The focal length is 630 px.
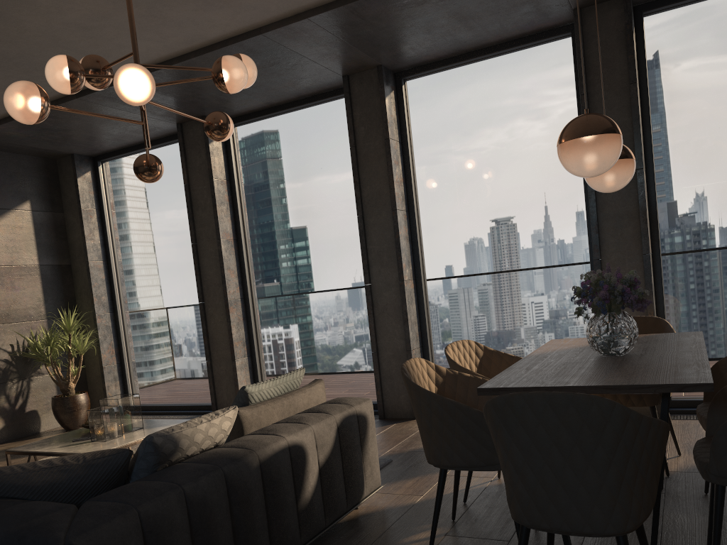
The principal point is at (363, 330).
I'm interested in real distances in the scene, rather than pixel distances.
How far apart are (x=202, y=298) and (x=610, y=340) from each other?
4.59 metres

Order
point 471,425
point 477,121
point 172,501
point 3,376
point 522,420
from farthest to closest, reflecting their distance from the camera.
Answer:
point 3,376 > point 477,121 > point 471,425 > point 172,501 > point 522,420

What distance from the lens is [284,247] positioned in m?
6.21

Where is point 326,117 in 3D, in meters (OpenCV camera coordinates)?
(-0.35, -1.98, 5.84)

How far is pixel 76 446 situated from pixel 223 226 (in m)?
2.74

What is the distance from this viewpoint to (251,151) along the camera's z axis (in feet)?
20.5

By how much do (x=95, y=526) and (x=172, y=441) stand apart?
1.80 ft

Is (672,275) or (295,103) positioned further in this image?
(295,103)

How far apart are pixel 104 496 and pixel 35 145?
18.7ft

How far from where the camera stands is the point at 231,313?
6251 mm

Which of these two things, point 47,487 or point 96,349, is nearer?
point 47,487

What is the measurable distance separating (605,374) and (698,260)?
111 inches

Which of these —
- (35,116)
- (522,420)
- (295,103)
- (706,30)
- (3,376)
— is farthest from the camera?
(3,376)

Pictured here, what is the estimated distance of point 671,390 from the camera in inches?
79.8

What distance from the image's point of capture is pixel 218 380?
643 centimetres

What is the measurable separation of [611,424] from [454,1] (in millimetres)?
3455

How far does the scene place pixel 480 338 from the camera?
5399 mm

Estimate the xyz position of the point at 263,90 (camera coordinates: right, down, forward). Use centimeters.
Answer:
(-89, -212, 555)

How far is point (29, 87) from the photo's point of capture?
2.80 m

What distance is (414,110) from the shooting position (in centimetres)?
544

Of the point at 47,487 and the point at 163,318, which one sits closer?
the point at 47,487

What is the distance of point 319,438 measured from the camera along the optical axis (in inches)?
115

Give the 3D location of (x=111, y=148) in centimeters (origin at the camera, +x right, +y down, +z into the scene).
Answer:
(-279, -201, 695)
